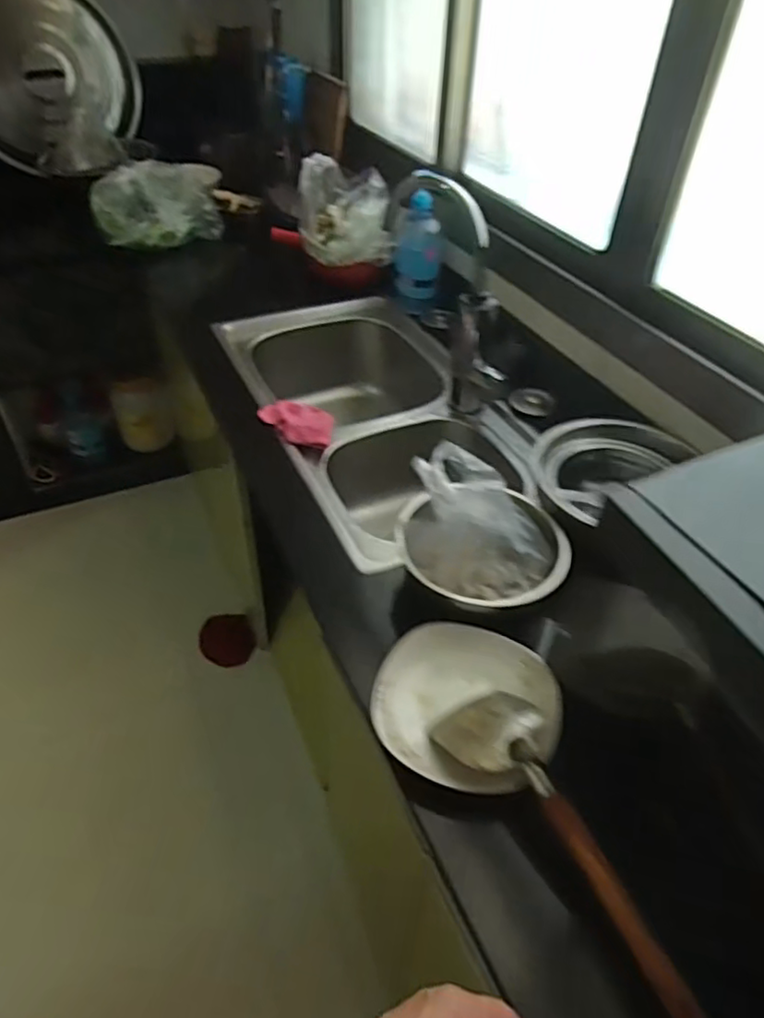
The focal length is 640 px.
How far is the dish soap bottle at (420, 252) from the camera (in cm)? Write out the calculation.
Endpoints: (419, 188), (419, 315)
True span ≈ 26.6 cm
Span in pixels = 315 - 188 = 127 px
Depth = focal length * true span / span in pixels = 640 * 26.6 / 127 = 134.0 cm
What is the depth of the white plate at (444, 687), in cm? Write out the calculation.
Endpoints: (369, 709), (563, 709)
True span ≈ 20.9 cm
Span in pixels = 563 - 369 = 194 px
Depth = focal length * true span / span in pixels = 640 * 20.9 / 194 = 68.9 cm
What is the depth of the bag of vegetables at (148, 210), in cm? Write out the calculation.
Endpoints: (89, 207), (218, 208)
True span ≈ 32.4 cm
Span in pixels = sqrt((218 - 89)^2 + (208 - 207)^2) = 129 px
Depth = focal length * true span / span in pixels = 640 * 32.4 / 129 = 160.7 cm
